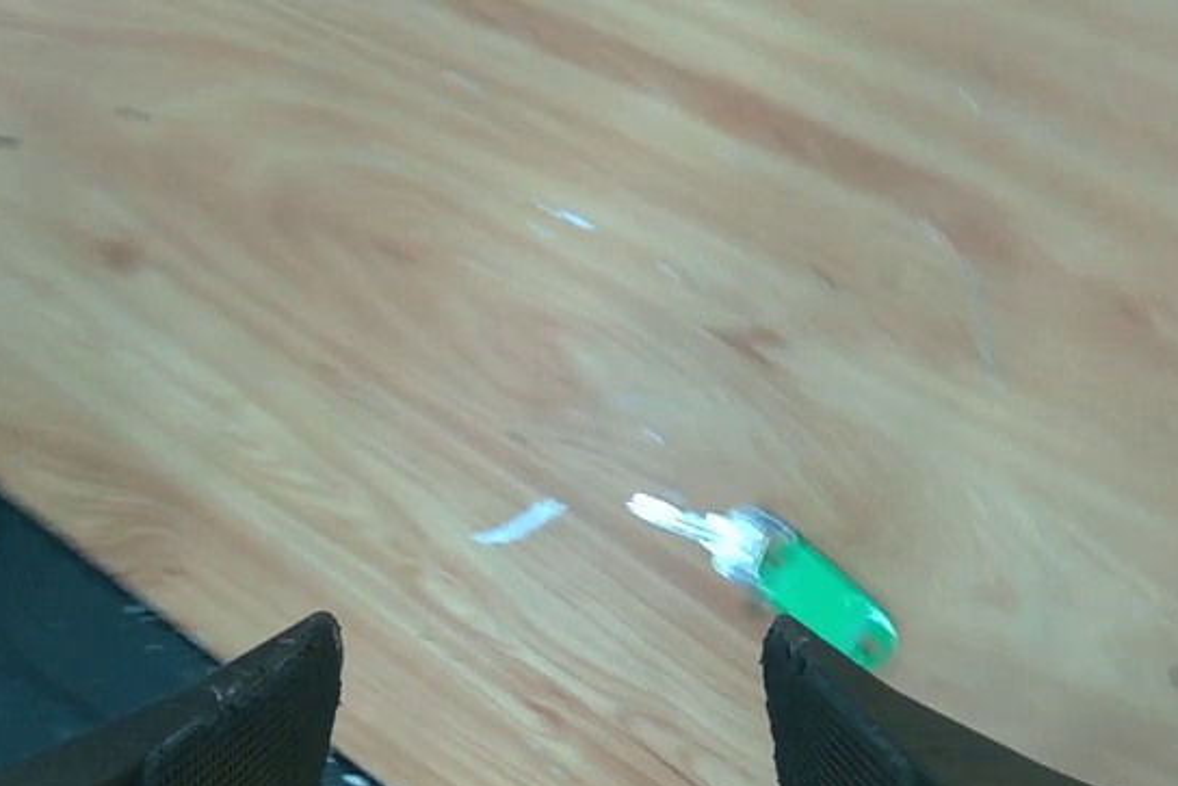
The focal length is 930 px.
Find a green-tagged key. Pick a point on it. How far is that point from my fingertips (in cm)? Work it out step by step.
Where the fingertips would meet: at (549, 637), depth ≈ 14.9 cm
Green-tagged key: at (765, 557), depth ≈ 29.9 cm
Forward = object depth - fingertip depth = 29.9 - 14.9 = 15.0 cm
Right of the fingertips ≈ 6.3 cm
Down from the fingertips ≈ -0.6 cm
Total distance = √(forward² + right² + down²) = √(15.0² + 6.3² + (-0.6)²) = 16.3 cm
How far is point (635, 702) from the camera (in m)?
0.314
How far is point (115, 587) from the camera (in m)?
0.383
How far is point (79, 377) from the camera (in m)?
0.390
